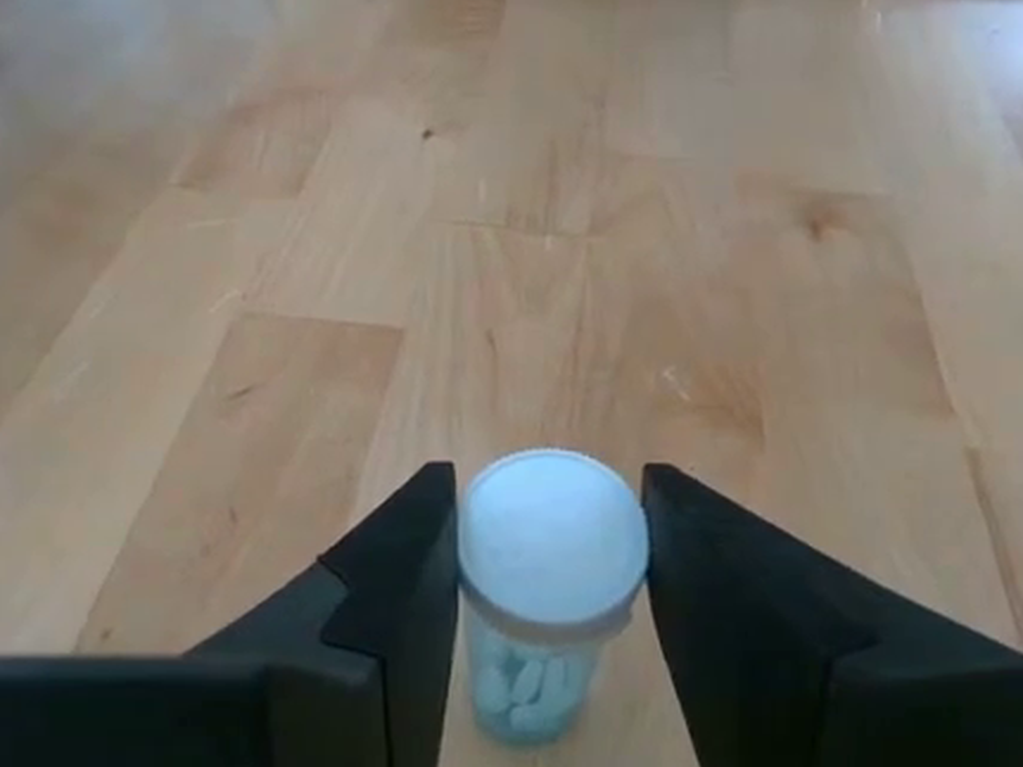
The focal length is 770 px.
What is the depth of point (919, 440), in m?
0.182
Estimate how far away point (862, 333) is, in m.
0.205
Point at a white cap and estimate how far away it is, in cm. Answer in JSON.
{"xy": [554, 523], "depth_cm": 9.7}
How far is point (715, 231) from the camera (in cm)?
23.3
